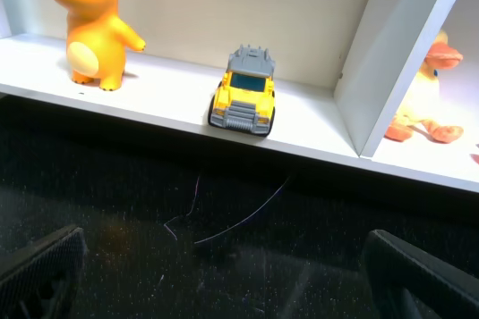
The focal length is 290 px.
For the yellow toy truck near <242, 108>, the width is 2.1 in.
